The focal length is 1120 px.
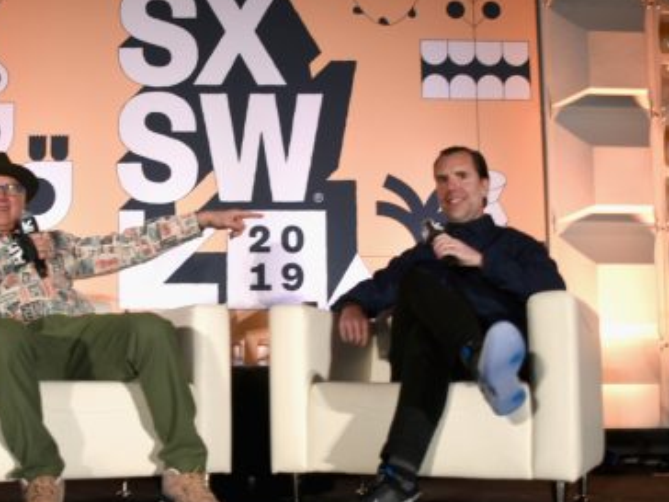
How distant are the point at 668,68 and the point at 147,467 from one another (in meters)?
3.08

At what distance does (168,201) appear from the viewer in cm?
484

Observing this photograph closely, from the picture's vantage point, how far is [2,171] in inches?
136

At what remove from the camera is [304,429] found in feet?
10.6

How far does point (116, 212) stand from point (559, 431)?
247 cm

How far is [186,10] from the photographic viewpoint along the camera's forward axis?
16.2 feet

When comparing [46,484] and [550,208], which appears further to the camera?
[550,208]

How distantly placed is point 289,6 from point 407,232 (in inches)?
45.0

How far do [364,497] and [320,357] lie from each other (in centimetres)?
69

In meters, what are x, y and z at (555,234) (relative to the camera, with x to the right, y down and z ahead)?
(0.94, -0.07, 4.88)

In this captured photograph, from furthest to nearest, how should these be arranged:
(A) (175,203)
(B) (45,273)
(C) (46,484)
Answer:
1. (A) (175,203)
2. (B) (45,273)
3. (C) (46,484)

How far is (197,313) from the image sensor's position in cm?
328

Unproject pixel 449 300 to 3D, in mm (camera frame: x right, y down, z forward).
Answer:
(293, 127, 2907)

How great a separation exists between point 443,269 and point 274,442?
72 cm

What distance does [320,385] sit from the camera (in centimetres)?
325

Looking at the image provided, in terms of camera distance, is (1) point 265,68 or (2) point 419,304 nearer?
(2) point 419,304

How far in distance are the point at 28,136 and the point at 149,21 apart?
0.74 m

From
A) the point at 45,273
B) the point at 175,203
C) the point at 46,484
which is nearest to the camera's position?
the point at 46,484

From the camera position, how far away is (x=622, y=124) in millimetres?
4951

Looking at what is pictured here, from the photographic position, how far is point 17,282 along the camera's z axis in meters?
3.39

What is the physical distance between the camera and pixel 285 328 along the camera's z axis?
3291mm

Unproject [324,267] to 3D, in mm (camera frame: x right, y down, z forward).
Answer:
(-45, 72, 4889)
